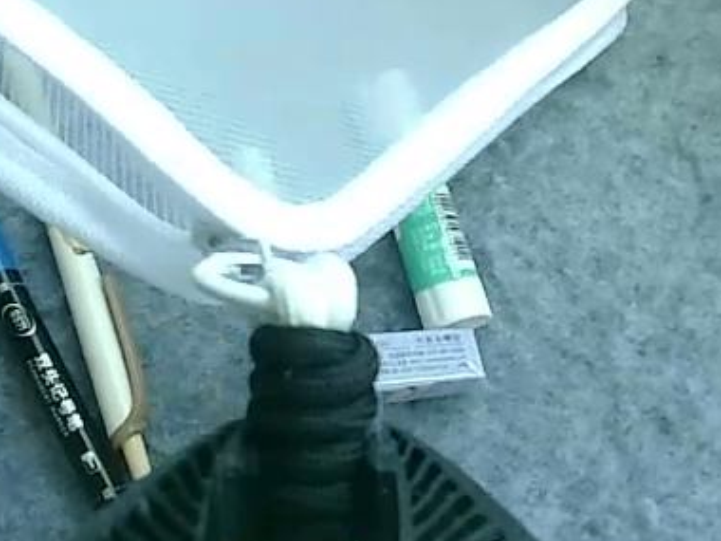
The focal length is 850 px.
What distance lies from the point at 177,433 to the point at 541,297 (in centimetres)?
11.5

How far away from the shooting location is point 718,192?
276 mm

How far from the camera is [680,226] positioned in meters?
0.27

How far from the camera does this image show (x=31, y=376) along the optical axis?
0.771 feet

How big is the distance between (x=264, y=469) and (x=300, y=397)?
0.01m

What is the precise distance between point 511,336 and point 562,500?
4.9 cm

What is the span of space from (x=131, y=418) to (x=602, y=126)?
0.17 metres

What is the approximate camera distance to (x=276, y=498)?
0.384 feet

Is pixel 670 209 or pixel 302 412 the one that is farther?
pixel 670 209

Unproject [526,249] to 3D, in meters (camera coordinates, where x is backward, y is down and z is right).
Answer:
(-0.265, -0.006, 0.052)

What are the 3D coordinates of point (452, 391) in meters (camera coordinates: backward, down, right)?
(-0.245, 0.035, 0.026)

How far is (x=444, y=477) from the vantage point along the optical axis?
11.3 cm

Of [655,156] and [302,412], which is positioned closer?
[302,412]

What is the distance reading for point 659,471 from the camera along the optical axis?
0.25m

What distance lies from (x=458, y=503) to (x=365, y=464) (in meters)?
0.02

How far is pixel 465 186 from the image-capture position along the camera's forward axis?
271 millimetres

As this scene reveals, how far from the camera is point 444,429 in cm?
24.6

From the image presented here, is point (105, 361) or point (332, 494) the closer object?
point (332, 494)

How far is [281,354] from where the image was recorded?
0.12m

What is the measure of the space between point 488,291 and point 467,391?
32 millimetres

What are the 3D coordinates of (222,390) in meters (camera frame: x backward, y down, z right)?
(-0.245, 0.034, -0.040)
